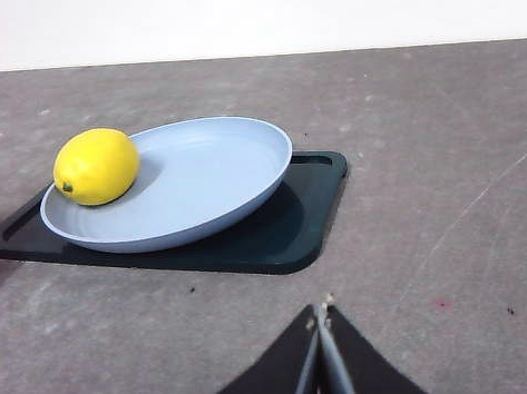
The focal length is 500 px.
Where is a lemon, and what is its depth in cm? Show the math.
Location: (96, 166)
Endpoints: (67, 195), (126, 136)
Apparent size = √((126 − 67)² + (195 − 136)²) = 83 px
True size ≈ 6.8 cm
Distance = focal length × true size / apparent size = 500 × 6.8 / 83 = 41.0 cm
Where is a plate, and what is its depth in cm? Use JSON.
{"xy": [211, 169], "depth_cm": 44.5}
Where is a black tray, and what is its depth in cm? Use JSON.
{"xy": [277, 239], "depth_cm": 35.6}
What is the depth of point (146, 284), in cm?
34.2
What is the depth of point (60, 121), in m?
0.63
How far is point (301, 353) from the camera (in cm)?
10.0
